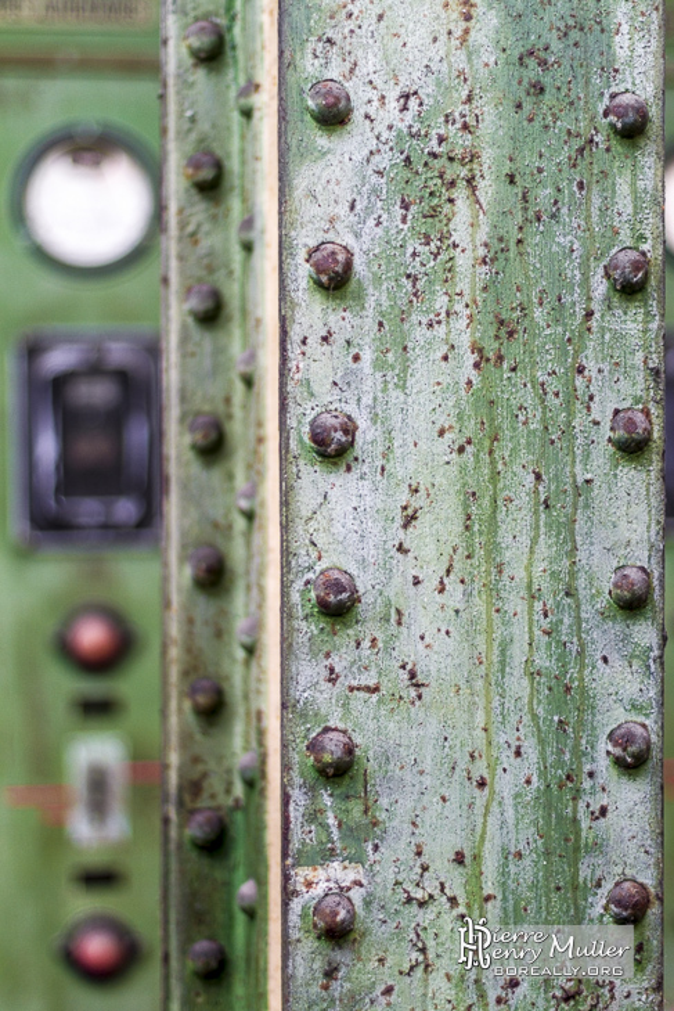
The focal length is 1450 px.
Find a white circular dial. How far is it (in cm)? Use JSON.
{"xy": [87, 202], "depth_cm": 108.1}
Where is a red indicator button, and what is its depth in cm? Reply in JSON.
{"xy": [100, 947], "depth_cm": 107.1}
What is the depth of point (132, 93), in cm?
108.0
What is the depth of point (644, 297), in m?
0.62
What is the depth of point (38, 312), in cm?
107.8
